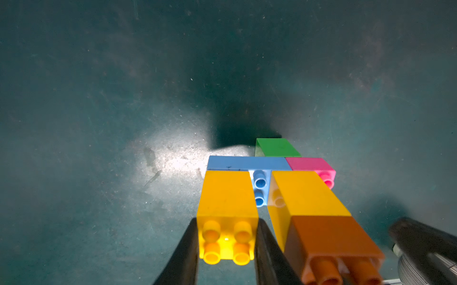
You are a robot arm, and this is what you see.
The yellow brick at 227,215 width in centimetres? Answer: 3.1
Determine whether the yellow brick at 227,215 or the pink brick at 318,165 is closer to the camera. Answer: yellow brick
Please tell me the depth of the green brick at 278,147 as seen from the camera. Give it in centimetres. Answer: 14.6
